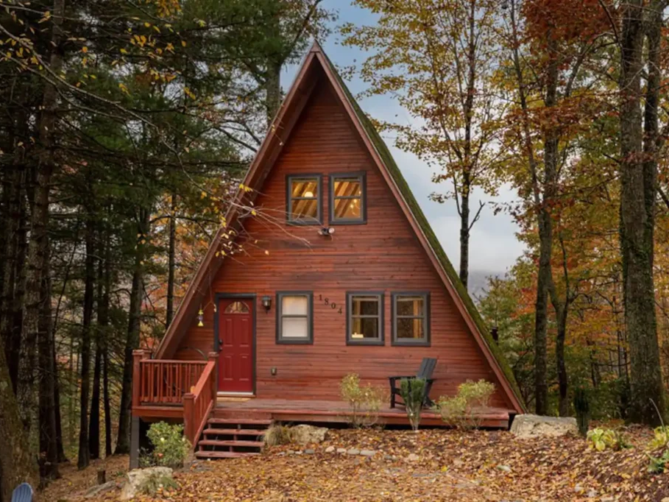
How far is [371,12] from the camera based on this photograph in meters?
21.1

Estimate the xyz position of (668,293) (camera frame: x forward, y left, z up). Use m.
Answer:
(24.76, -13.50, -1.71)

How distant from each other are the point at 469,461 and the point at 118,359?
53.0 ft

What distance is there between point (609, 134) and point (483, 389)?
995 centimetres

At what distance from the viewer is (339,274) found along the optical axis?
1423cm

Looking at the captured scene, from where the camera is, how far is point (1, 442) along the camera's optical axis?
8787mm

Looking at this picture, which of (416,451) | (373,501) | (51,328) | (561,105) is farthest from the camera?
(51,328)

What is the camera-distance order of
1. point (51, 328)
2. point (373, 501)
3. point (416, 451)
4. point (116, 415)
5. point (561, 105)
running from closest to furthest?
1. point (373, 501)
2. point (416, 451)
3. point (561, 105)
4. point (51, 328)
5. point (116, 415)

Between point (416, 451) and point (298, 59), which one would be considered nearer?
point (416, 451)

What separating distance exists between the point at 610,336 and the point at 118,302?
1793cm

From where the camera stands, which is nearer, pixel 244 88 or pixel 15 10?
pixel 15 10

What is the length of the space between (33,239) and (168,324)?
1037 cm

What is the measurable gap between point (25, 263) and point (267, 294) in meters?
5.85

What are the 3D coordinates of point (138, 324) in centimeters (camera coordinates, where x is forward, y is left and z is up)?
(2033, 666, -249)

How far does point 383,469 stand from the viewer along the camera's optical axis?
9821 millimetres

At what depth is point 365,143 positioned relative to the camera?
43.6 ft

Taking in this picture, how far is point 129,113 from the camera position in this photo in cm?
879

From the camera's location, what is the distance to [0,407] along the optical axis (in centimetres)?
874

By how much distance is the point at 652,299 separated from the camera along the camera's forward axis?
12029 mm

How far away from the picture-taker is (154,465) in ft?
36.4

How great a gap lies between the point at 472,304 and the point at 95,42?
418 inches

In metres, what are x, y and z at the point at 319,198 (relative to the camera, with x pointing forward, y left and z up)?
(14.29, 0.35, 1.25)

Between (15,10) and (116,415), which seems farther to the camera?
(116,415)
